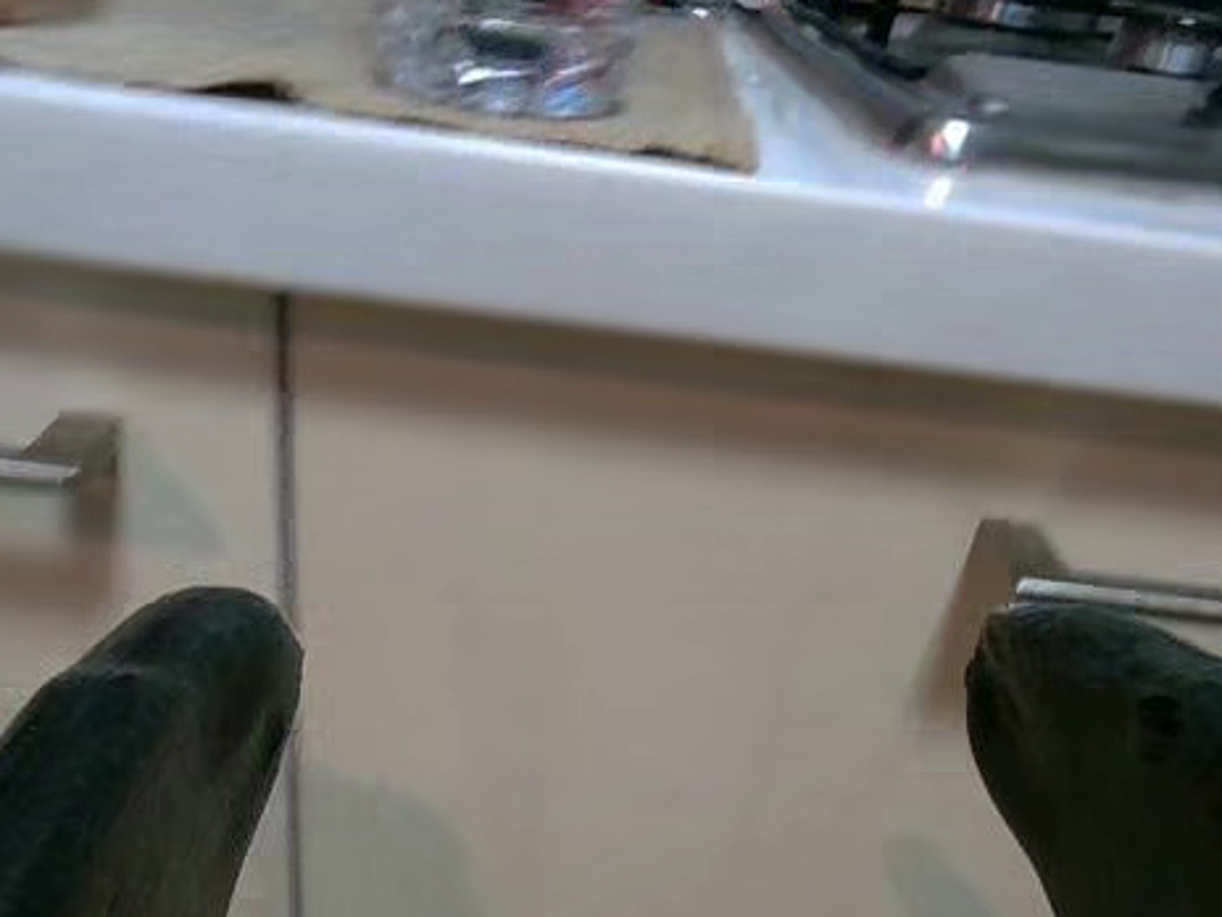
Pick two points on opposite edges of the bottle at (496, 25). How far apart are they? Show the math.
Actual size ≈ 6.0 cm
Opposite edges: (375, 25), (636, 25)
Size in the image = 636 - 375 = 261 px
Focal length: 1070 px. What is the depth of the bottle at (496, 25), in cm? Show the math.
Depth = focal length · actual size / size in the image = 1070 · 6.0 / 261 = 24.6 cm
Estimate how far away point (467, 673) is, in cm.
30.6
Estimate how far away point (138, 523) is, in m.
0.283
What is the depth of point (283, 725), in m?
0.100
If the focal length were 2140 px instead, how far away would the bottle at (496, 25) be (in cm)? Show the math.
Depth = focal length · actual size / size in the image = 2140 · 6.0 / 261 = 49.2 cm
